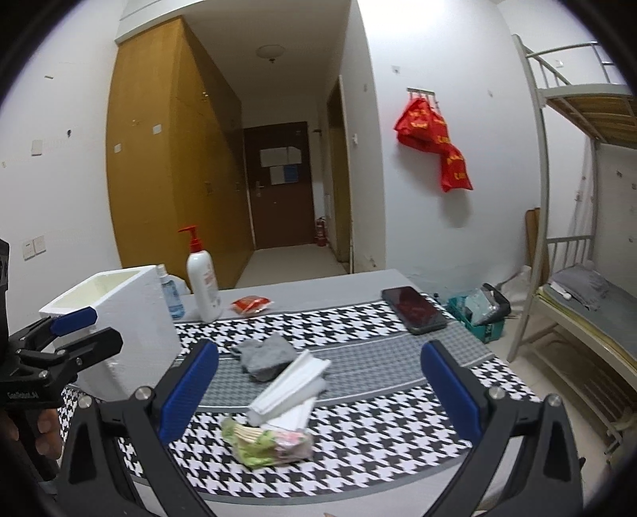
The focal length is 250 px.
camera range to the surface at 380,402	26 cm
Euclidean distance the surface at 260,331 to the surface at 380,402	26 cm
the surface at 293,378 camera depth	29 cm
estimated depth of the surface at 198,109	153 cm
